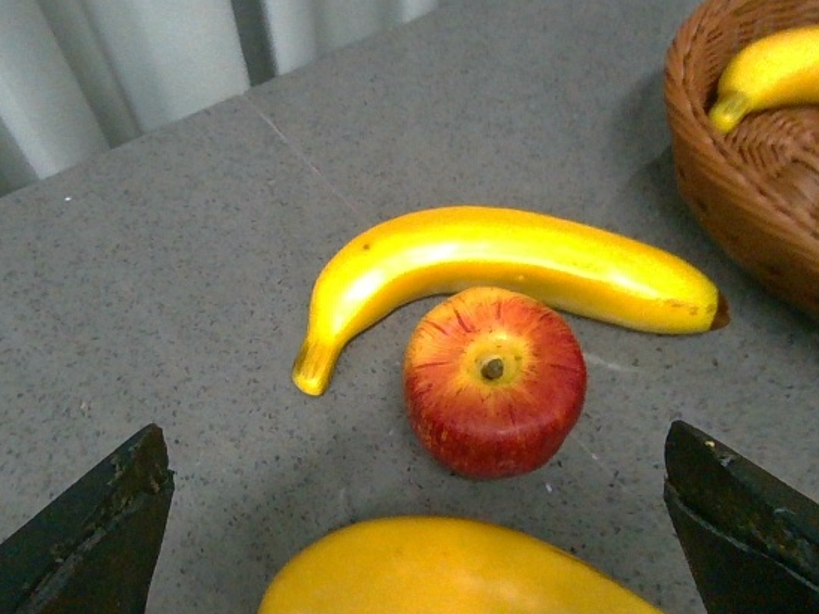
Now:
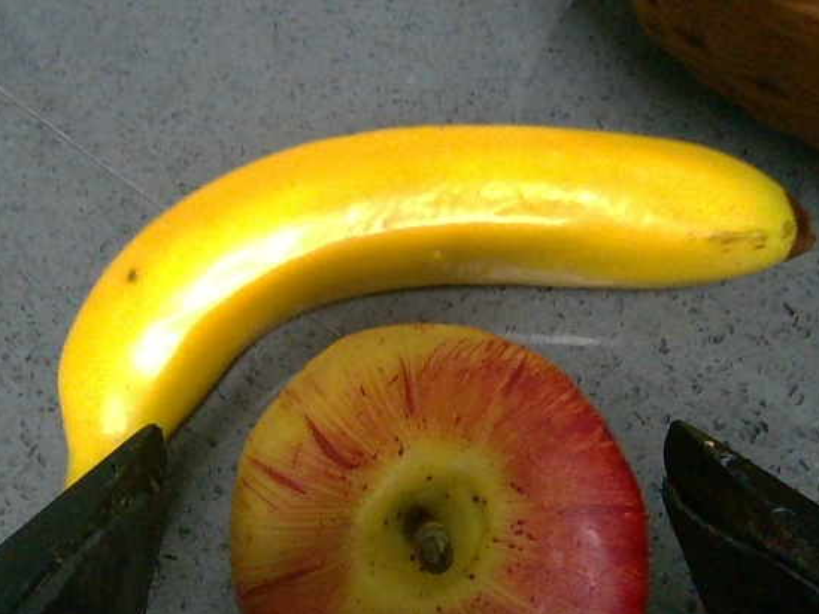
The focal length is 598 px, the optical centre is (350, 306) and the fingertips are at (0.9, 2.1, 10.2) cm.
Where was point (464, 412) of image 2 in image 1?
[520, 322]
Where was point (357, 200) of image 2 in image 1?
[486, 238]
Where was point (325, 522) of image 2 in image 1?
[453, 348]
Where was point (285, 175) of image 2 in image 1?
[450, 217]
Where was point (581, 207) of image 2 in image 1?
[601, 269]
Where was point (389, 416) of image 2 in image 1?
[489, 316]
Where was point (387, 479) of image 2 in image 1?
[482, 339]
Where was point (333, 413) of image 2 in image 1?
[466, 309]
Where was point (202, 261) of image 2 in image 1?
[402, 248]
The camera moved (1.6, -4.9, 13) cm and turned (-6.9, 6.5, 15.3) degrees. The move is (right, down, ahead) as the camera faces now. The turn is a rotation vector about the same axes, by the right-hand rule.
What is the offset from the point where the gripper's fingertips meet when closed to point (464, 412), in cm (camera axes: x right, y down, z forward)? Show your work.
In image 1: (520, 322)
Lens distortion: small
Corrected for the turn = (520, 322) rotated by (6.9, -6.5, -15.3) degrees = (439, 215)
Shift in y = 215 - 412 = -197 px
Pixels from centre = 215 - 306 = -91 px
Depth = (focal length × move down - pixels from centre × move ahead) / shift = (598 × (-4.9) - (-91) × 13) / (-197) = (-2930.2 - (-1183)) / (-197) = -1747.2 / (-197) = 8.9 cm
Right of the camera = (x - centre x) × depth / focal length = (464 - 350) × 8.9 / 598 = 1.7 cm
Down from the camera = (y - centre y) × depth / focal length = (412 - 306) × 8.9 / 598 = 1.6 cm
Offset = (right, down, depth) - fingertips = (1.7, 1.6, 8.9) - (0.9, 2.1, 10.2) = (0.8, -0.5, -1.3) cm
Is that point where the fingertips would close? maybe
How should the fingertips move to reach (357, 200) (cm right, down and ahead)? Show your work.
In image 1: (486, 238)
Lens distortion: small
Corrected for the turn = (486, 238) rotated by (6.9, -6.5, -15.3) degrees = (387, 141)
Shift in y = 141 - 200 = -59 px
Pixels from centre = 141 - 306 = -165 px
Depth = (focal length × move down - pixels from centre × move ahead) / shift = (598 × (-4.9) - (-165) × 13) / (-59) = (-2930.2 - (-2145)) / (-59) = -785.2 / (-59) = 13.3 cm
Right of the camera = (x - centre x) × depth / focal length = (357 - 350) × 13.3 / 598 = 0.2 cm
Down from the camera = (y - centre y) × depth / focal length = (200 - 306) × 13.3 / 598 = -2.4 cm
Offset = (right, down, depth) - fingertips = (0.2, -2.4, 13.3) - (0.9, 2.1, 10.2) = (-0.7, -4.5, 3.1) cm
Is that point where the fingertips would close? no
